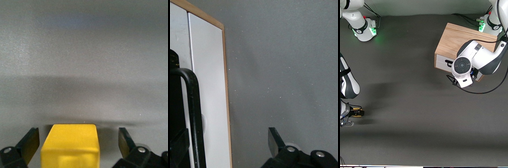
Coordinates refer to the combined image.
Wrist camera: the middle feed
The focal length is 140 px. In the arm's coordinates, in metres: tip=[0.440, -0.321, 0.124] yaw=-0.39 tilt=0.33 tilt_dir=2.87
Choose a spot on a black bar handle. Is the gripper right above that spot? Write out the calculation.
Black bar handle: pixel (192, 115)
Going straight down, the gripper lands at: (253, 106)
Error right in the image ~ -0.025 m
Error up in the image ~ 0.035 m, after correcting for the viewing angle (in raw pixels, the point is below the landing spot)
Image right, in the arm's axes = (cos(yaw), sin(yaw)) = (cos(-0.39), sin(-0.39)) = (0.925, -0.380)
Image up, in the arm's axes = (-sin(yaw), cos(yaw)) = (0.380, 0.925)
Move = error right * image right + error up * image up = -0.025 * (0.925, -0.380) + 0.035 * (0.380, 0.925) = (-0.010, 0.042) m
Target = tip + move = (0.440, -0.321) + (-0.010, 0.042) = (0.430, -0.279) m
Distance to move = sqrt((-0.010)**2 + 0.042**2) = 0.043 m
Lined up (within 0.02 m)? 0.043 >= 0.02, so no
